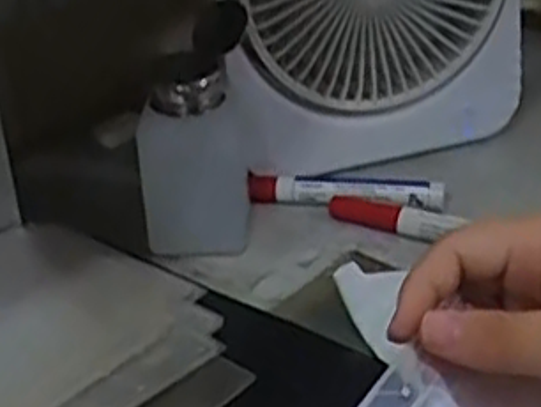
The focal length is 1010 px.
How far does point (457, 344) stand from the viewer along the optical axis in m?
0.362

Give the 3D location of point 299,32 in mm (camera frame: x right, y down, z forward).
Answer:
(18, -104, 613)

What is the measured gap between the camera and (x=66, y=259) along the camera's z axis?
0.529 metres

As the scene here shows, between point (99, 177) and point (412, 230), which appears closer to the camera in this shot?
point (412, 230)

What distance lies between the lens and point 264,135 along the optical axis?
622 mm

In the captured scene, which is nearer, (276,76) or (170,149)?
(170,149)

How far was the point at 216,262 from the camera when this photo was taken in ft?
1.834

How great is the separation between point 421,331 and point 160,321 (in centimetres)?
14.6

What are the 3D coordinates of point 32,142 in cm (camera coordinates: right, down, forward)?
(-16.9, -4.4, 73.7)

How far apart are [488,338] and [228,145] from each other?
0.232m

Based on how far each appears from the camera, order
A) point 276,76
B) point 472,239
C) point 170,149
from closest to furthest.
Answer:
point 472,239 → point 170,149 → point 276,76

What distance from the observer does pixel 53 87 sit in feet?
2.356

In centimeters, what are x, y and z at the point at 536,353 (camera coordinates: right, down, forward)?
(9.4, 5.3, 35.5)

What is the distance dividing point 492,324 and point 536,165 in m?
0.350

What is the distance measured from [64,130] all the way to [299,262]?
0.251 meters

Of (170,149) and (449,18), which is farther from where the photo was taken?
(449,18)

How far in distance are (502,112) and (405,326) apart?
1.016ft

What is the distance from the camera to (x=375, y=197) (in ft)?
1.922

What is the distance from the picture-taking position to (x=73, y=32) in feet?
2.293

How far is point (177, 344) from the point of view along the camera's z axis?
0.458 meters

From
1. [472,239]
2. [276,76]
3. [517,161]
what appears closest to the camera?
[472,239]

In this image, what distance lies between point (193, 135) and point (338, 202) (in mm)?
100

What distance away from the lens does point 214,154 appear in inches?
21.66
